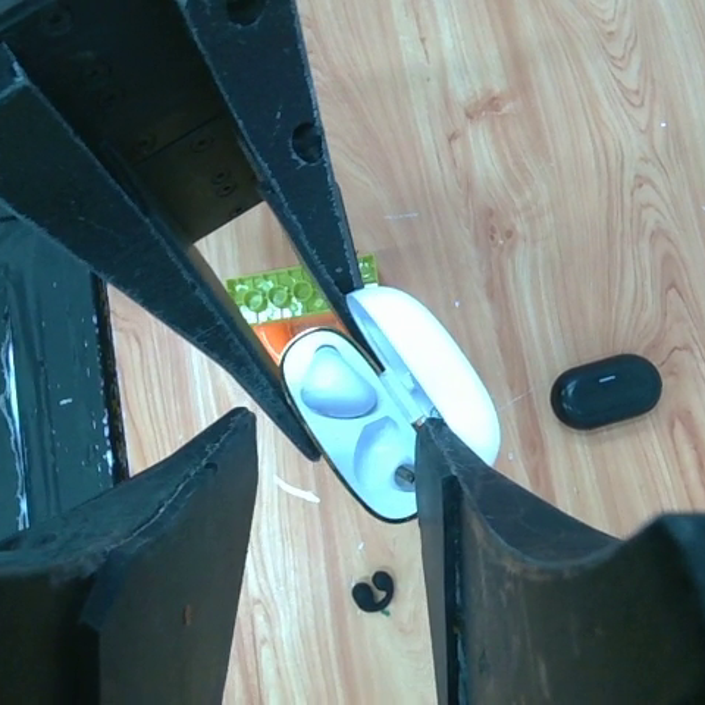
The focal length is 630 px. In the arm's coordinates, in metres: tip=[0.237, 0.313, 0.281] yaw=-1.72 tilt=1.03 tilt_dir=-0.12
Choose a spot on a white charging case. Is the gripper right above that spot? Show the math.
White charging case: at (363, 404)
Where the gripper would land: (334, 425)
Error right in the picture ≈ 0.006 m
Error up in the picture ≈ 0.005 m
Picture right, in the arm's axes = (cos(yaw), sin(yaw)) = (cos(-1.72), sin(-1.72)) = (-0.149, -0.989)
Picture up, in the arm's axes = (-sin(yaw), cos(yaw)) = (0.989, -0.149)
Move = error right · picture right + error up · picture up = 0.006 · (-0.149, -0.989) + 0.005 · (0.989, -0.149) = (0.004, -0.007) m
New position = tip + move = (0.237, 0.313) + (0.004, -0.007) = (0.241, 0.306) m
Length of the move = √(0.004² + (-0.007)²) = 0.008 m
Lined up (within 0.02 m)? 0.008 < 0.02, so yes
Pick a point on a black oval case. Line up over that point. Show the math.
Black oval case: at (605, 392)
Where the gripper would land: (334, 425)
Error right in the picture ≈ 0.140 m
Error up in the picture ≈ 0.027 m
Picture right, in the arm's axes = (cos(yaw), sin(yaw)) = (cos(-1.72), sin(-1.72)) = (-0.149, -0.989)
Picture up, in the arm's axes = (-sin(yaw), cos(yaw)) = (0.989, -0.149)
Move = error right · picture right + error up · picture up = 0.140 · (-0.149, -0.989) + 0.027 · (0.989, -0.149) = (0.006, -0.142) m
New position = tip + move = (0.237, 0.313) + (0.006, -0.142) = (0.243, 0.171) m
Length of the move = √(0.006² + (-0.142)²) = 0.142 m
Lined up already (within 0.02 m)? 0.142 ≥ 0.02, so no
